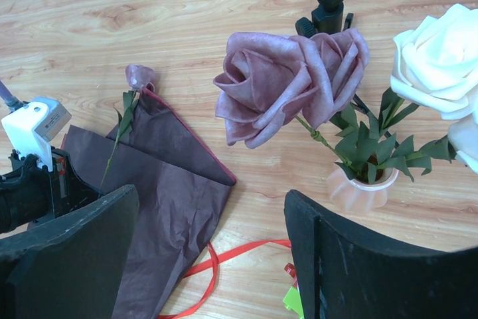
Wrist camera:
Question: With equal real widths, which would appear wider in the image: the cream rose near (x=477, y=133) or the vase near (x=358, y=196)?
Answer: The cream rose.

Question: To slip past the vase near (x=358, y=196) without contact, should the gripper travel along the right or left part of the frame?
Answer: Left.

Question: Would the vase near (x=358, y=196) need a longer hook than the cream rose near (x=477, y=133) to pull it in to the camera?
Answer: Yes.

